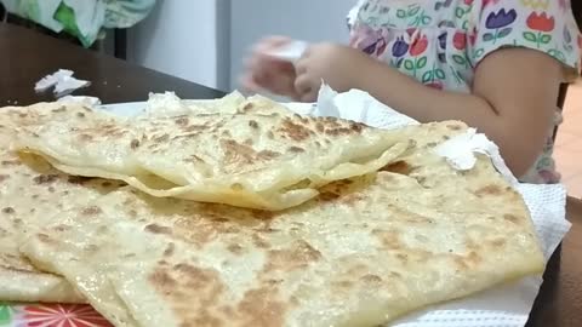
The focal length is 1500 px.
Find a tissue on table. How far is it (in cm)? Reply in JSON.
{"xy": [60, 82], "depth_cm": 109.0}
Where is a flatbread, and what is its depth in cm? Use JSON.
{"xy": [215, 151], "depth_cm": 86.0}
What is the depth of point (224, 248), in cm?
79.9
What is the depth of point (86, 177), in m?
0.87
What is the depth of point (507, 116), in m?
1.08
